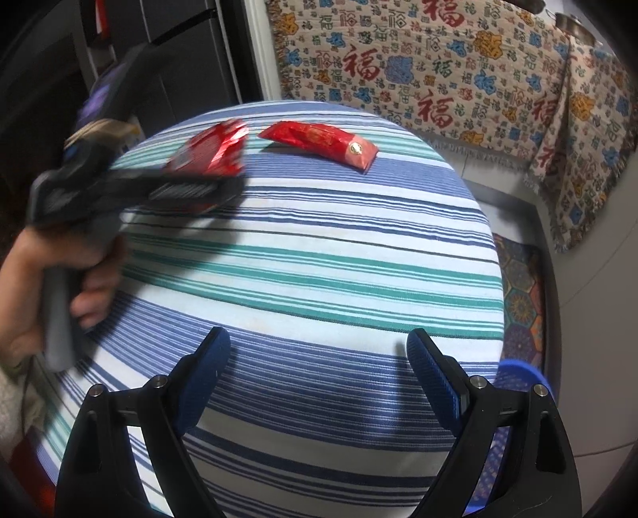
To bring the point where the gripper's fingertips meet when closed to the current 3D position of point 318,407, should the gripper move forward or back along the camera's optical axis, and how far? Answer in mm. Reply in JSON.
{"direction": "back", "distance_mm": 23}

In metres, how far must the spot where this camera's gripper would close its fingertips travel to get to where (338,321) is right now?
0.013

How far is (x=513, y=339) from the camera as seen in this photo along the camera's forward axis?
0.503 metres

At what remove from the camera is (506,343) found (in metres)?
0.502

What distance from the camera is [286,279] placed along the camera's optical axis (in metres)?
0.154

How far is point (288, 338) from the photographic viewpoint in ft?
0.427

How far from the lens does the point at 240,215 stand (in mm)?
195

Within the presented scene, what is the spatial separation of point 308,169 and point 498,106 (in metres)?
0.721

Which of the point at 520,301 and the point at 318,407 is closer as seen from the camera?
the point at 318,407

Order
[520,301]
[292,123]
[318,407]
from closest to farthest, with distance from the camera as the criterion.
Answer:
[318,407] → [292,123] → [520,301]

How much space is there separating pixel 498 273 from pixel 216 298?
19.7 centimetres

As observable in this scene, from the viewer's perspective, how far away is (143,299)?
0.498 ft

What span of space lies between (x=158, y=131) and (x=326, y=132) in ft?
4.494

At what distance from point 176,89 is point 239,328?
1194mm

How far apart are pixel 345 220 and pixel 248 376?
0.126m

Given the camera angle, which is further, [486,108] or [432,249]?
[486,108]

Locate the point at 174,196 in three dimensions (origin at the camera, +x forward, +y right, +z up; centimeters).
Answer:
(12.5, -8.5, 4.0)

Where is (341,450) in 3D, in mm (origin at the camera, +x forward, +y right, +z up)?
(92, 12, -90)

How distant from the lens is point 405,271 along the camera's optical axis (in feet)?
0.491

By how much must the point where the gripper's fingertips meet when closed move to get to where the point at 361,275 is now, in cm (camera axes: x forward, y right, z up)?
(2.2, 2.7, 2.9)

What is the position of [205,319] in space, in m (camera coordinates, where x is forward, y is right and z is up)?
(0.140, -0.070, -0.035)

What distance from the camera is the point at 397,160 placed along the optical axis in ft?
0.754

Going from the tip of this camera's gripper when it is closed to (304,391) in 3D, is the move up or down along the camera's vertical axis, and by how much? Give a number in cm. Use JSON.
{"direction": "down", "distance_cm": 2.8}

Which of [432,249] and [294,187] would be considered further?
[294,187]

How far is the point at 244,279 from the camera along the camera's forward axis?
6.17 inches

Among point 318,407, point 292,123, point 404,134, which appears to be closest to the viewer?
point 318,407

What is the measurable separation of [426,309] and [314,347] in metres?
0.069
